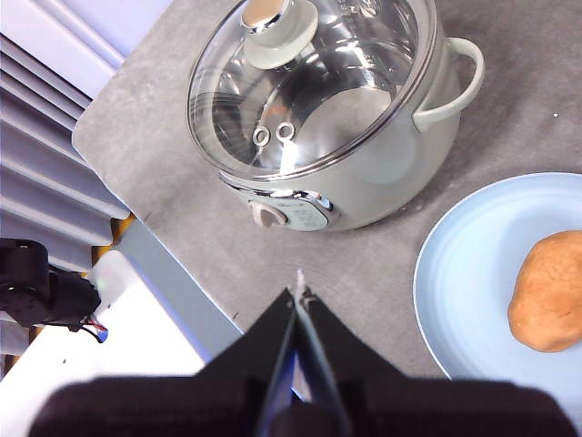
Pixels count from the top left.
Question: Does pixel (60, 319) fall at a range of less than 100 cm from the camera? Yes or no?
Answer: yes

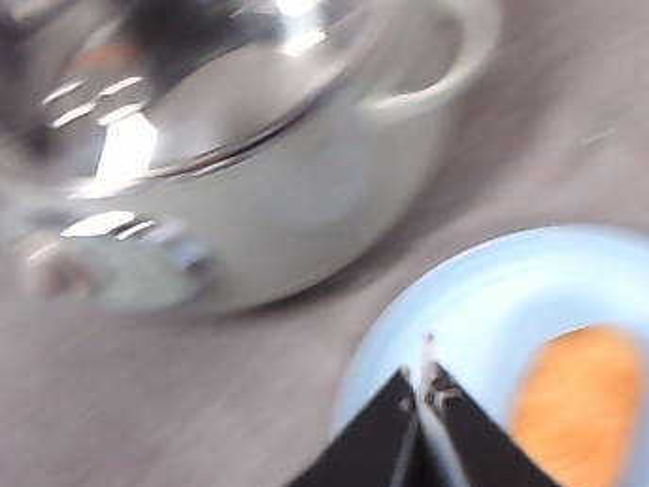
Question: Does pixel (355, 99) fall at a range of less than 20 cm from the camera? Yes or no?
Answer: no

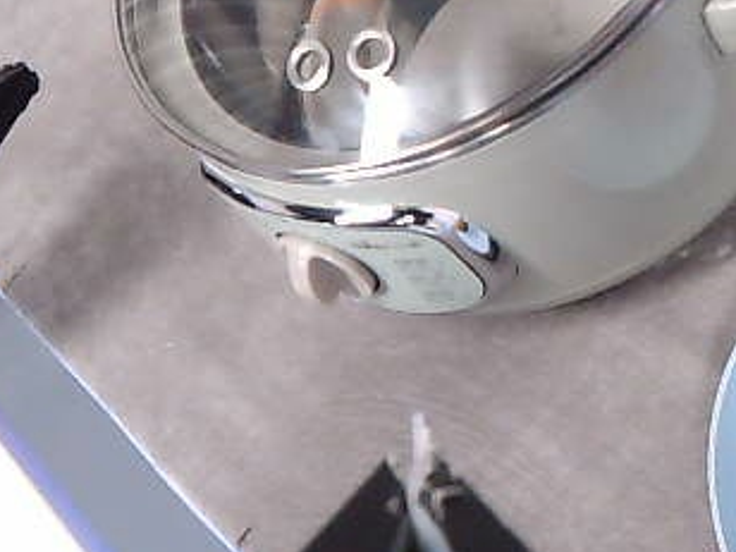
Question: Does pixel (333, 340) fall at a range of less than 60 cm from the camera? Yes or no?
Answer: yes

